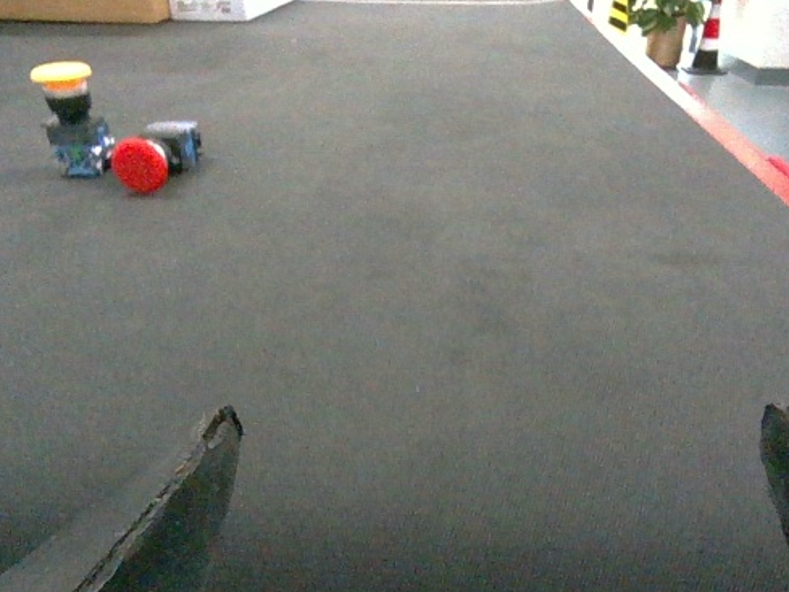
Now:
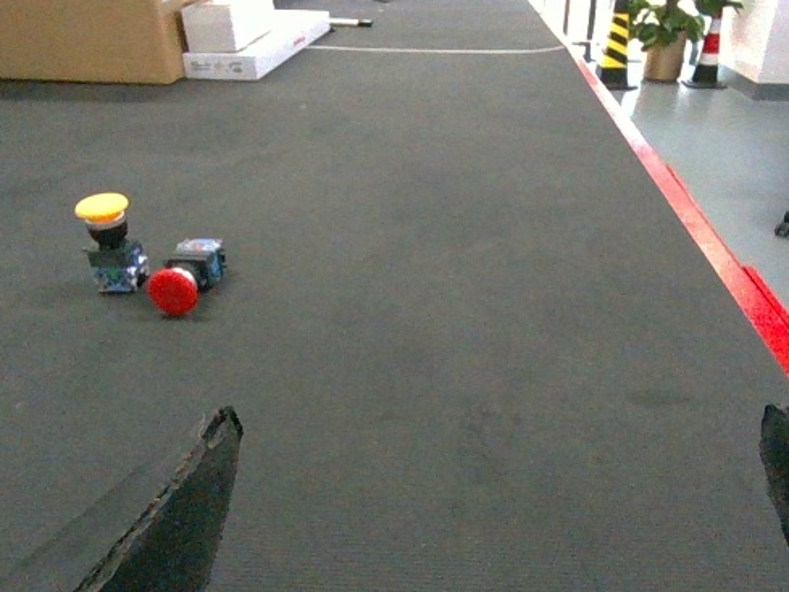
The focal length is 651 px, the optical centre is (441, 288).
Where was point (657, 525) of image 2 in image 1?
[693, 369]
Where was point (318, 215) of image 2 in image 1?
[306, 119]
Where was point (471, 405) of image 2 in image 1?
[474, 266]
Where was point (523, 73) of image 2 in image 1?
[524, 17]
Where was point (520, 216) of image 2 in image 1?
[524, 121]
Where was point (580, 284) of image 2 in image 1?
[591, 173]
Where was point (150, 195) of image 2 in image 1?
[125, 103]
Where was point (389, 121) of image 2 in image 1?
[384, 51]
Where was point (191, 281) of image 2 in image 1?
[161, 156]
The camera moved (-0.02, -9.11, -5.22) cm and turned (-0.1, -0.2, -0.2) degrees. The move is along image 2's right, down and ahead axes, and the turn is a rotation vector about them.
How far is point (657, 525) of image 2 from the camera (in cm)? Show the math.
Same point in image 1: (693, 369)
Lens distortion: small
Without the rotation = (693, 369) rotated by (0.1, 0.2, 0.2) degrees = (695, 369)
Parallax in y = 369 - 525 = -156 px
Pixels from centre = 369 - 288 = 81 px
Depth = (focal length * move down - pixels from centre * move ahead) / parallax = (651 * (-9.11) - 81 * (-5.22)) / (-156) = (-5930.61 - (-422.82)) / (-156) = -5507.79 / (-156) = 35.3 cm
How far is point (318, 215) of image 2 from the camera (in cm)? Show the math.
Same point in image 1: (306, 119)
Lens distortion: small
Without the rotation = (306, 119) rotated by (0.1, 0.2, 0.2) degrees = (309, 117)
Parallax in y = 117 - 215 = -98 px
Pixels from centre = 117 - 288 = -171 px
Depth = (focal length * move down - pixels from centre * move ahead) / parallax = (651 * (-9.11) - (-171) * (-5.22)) / (-98) = (-5930.61 - 892.62) / (-98) = -6823.23 / (-98) = 69.6 cm
